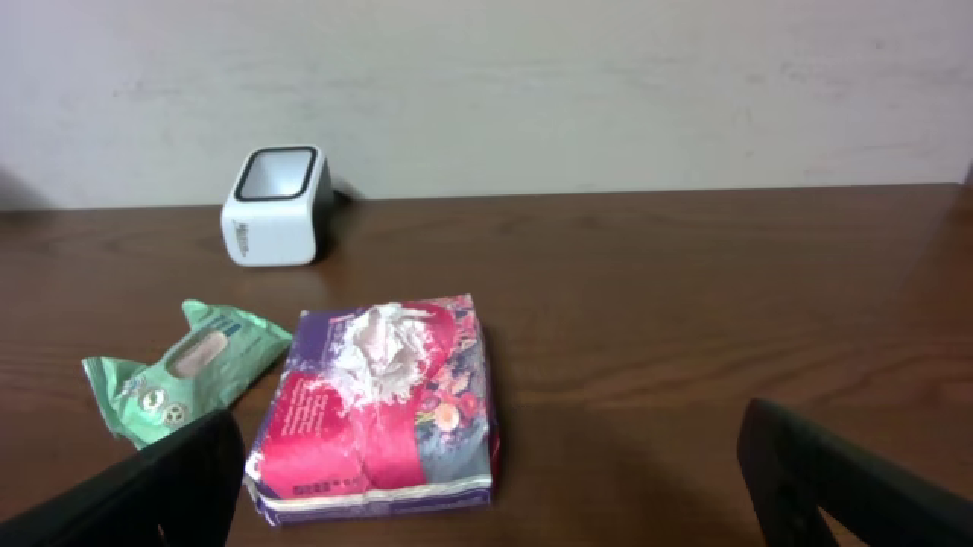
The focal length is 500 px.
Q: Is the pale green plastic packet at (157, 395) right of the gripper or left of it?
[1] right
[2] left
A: [2] left
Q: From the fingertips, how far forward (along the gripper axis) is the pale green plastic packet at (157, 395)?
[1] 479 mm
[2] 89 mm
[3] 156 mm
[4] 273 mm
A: [3] 156 mm
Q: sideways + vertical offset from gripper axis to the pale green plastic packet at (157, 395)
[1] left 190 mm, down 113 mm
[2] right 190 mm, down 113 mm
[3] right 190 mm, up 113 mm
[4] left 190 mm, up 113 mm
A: [1] left 190 mm, down 113 mm
